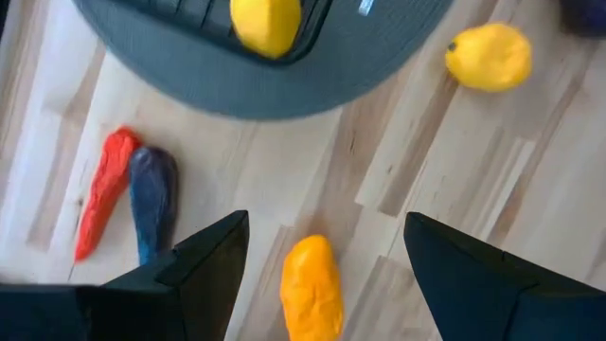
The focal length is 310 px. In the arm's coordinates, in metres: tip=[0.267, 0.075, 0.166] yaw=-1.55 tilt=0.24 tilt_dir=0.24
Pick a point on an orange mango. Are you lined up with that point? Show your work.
Orange mango: at (312, 283)
Where the gripper would land: (326, 170)
Offset right in the picture ≈ -0.012 m
Offset up in the picture ≈ -0.089 m
Picture right, in the arm's axes = (cos(yaw), sin(yaw)) = (cos(-1.55), sin(-1.55)) = (0.021, -1.000)
Picture up, in the arm's axes = (-sin(yaw), cos(yaw)) = (1.000, 0.021)
Move = offset right · picture right + offset up · picture up = -0.012 · (0.021, -1.000) + (-0.089) · (1.000, 0.021) = (-0.089, 0.010) m
New position = tip + move = (0.267, 0.075) + (-0.089, 0.010) = (0.178, 0.085) m
Distance to move = √((-0.089)² + 0.010²) = 0.090 m
Lined up (within 0.02 m)? 0.090 ≥ 0.02, so no
